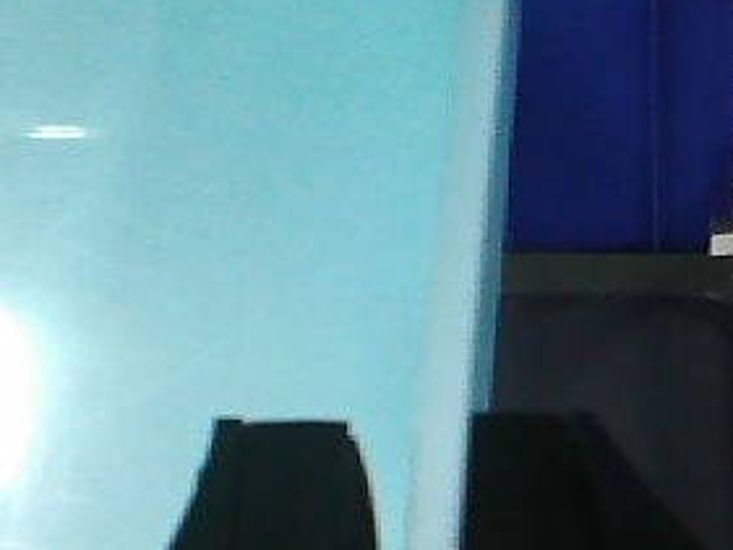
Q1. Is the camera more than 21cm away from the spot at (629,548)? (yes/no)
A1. no

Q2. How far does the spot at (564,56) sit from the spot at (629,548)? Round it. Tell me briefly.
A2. It comes to 44cm.

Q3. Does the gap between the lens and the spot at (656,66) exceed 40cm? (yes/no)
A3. yes

